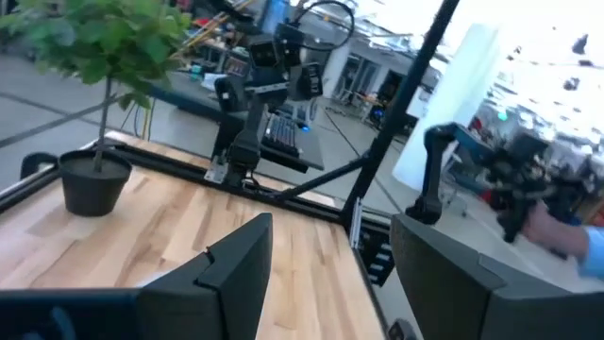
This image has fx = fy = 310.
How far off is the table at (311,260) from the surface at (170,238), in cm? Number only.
28.2

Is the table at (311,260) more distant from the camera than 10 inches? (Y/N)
Y.

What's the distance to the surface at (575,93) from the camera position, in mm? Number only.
3270

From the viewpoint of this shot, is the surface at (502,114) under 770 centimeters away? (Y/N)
Y.

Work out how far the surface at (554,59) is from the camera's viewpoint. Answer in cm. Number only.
330.4

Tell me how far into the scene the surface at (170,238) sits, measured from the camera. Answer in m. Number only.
0.546

